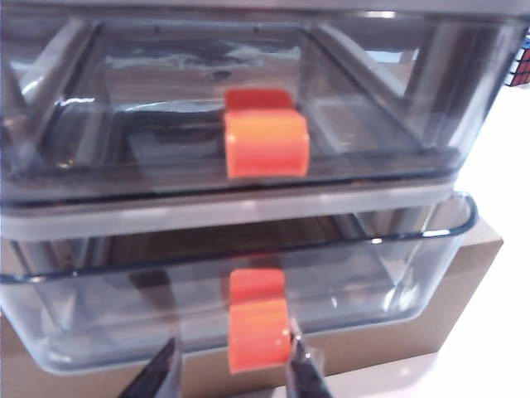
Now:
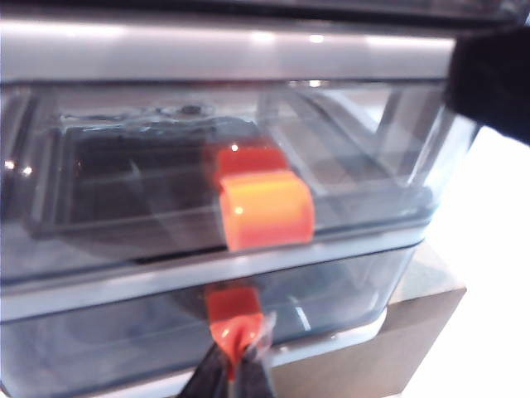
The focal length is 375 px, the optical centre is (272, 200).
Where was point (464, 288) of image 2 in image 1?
[501, 240]
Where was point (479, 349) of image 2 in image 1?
[517, 316]
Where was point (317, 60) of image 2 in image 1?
out of view
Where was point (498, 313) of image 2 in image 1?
out of view
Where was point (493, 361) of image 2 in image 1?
out of view
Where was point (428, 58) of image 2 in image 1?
out of view
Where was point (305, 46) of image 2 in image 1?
out of view
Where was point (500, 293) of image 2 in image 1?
out of view
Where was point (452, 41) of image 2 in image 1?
out of view
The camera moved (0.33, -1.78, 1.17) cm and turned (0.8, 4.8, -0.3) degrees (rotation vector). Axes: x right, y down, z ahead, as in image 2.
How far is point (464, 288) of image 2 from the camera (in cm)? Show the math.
Match in image 1: (501, 240)
Lens distortion: small
Corrected for the turn = (501, 240) rotated by (-0.8, -4.8, 0.3) degrees = (460, 244)
Shift in y = 244 - 288 = -44 px
Pixels from centre = 244 - 200 = 44 px
Depth = (focal length · move down - pixels from centre · move ahead) / shift = (375 · (-1.78) - 44 · 1.17) / (-44) = (-667.5 - 51.48) / (-44) = -718.98 / (-44) = 16.3 cm
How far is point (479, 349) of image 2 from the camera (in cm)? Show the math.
Match in image 1: (517, 316)
Lens distortion: small
Corrected for the turn = (517, 316) rotated by (-0.8, -4.8, 0.3) degrees = (475, 317)
Shift in y = 317 - 349 = -32 px
Pixels from centre = 317 - 200 = 117 px
Depth = (focal length · move down - pixels from centre · move ahead) / shift = (375 · (-1.78) - 117 · 1.17) / (-32) = (-667.5 - 136.89) / (-32) = -804.39 / (-32) = 25.1 cm
